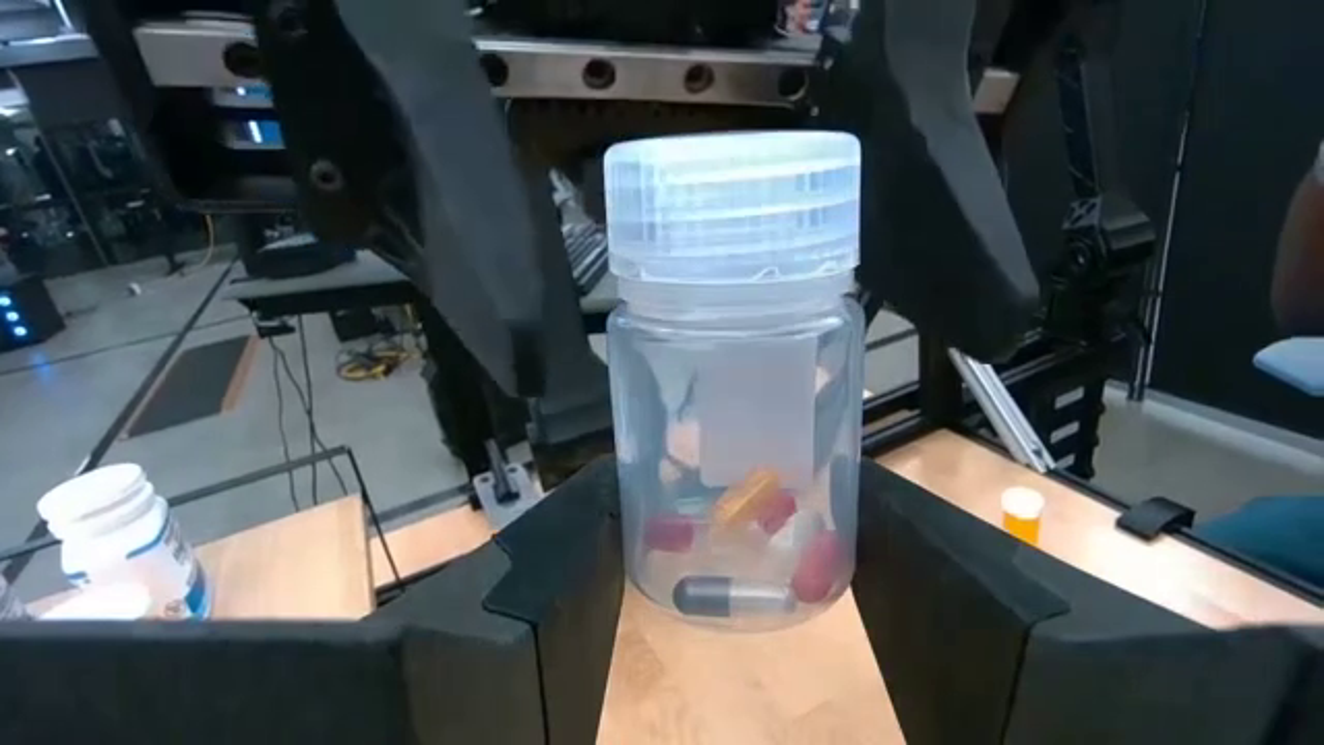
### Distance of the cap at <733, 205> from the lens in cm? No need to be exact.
Somewhere near 7 cm.

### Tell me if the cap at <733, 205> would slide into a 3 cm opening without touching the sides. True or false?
True

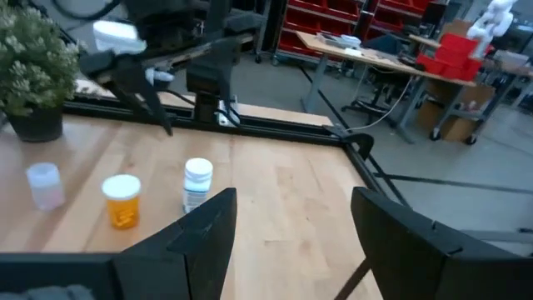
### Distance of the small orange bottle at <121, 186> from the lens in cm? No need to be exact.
Somewhere near 35 cm.

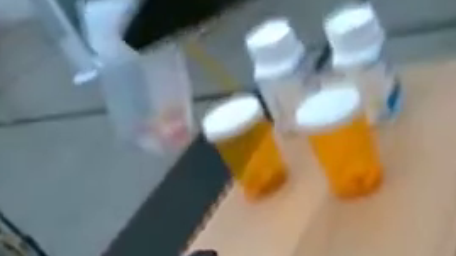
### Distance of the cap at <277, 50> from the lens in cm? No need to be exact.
Somewhere near 44 cm.

